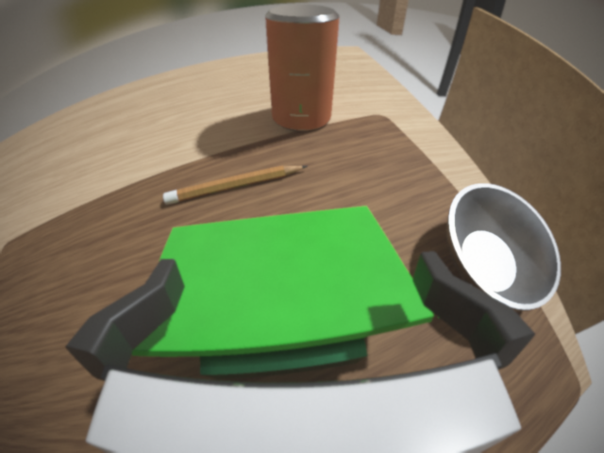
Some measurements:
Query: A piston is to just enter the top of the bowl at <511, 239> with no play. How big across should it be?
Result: 10.1 centimeters
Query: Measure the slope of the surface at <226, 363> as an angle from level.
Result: 0°
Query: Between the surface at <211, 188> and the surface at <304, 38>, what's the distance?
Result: 14.8 centimeters
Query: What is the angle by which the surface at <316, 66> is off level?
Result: 90°
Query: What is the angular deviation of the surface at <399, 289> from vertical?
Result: 68°
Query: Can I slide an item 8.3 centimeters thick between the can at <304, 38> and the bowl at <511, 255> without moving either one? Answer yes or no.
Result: yes
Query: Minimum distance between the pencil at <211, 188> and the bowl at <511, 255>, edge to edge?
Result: 12.5 centimeters
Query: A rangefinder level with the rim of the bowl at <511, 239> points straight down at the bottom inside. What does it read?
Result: 3.1 centimeters
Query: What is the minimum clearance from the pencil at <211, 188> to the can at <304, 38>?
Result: 5.4 centimeters
